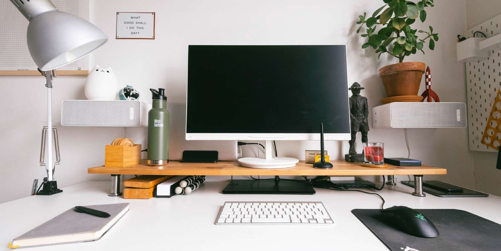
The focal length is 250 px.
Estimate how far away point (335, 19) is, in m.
1.04
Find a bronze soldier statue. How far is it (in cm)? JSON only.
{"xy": [358, 116], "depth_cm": 94.1}
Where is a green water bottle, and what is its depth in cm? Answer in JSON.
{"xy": [158, 130], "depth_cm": 83.9}
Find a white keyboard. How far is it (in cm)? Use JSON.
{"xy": [273, 213], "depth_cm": 60.9}
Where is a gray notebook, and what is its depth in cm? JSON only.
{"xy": [72, 227], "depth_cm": 53.5}
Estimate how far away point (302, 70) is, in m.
0.87
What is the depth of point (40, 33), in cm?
56.0
